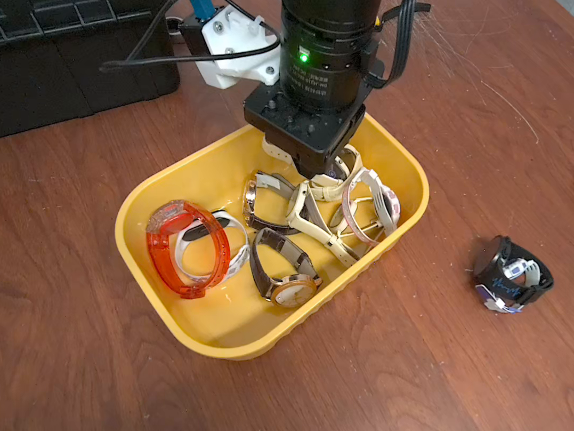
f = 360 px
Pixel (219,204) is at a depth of 37 centimetres.
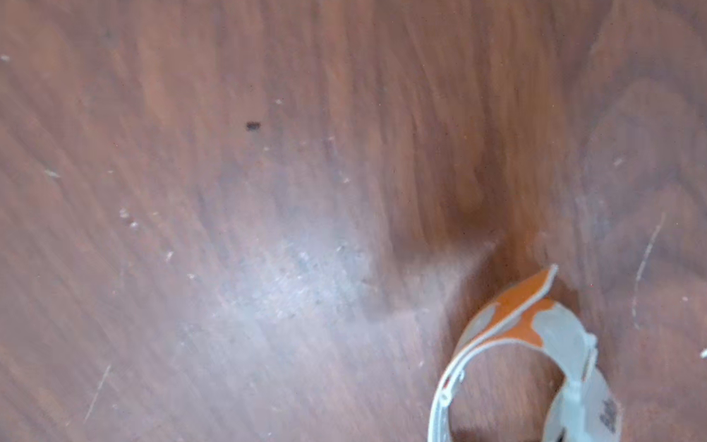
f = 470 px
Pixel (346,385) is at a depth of 13 centimetres.
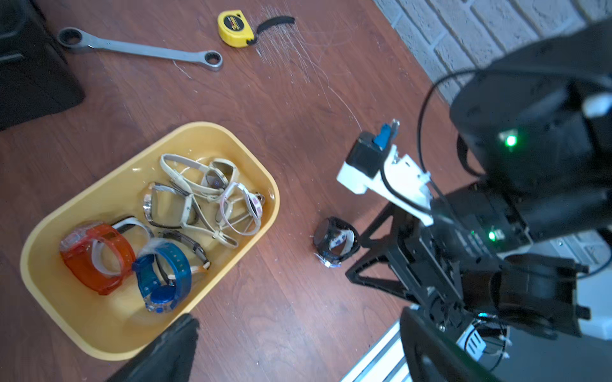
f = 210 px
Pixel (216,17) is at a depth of 41 centimetres.
